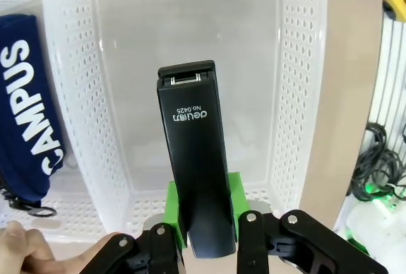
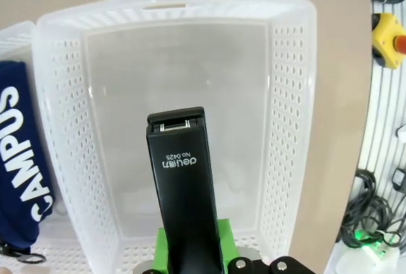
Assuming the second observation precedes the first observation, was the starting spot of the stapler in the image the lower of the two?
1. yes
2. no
1.

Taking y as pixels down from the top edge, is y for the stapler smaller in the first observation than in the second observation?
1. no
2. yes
2.

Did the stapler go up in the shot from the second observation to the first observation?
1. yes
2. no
1.

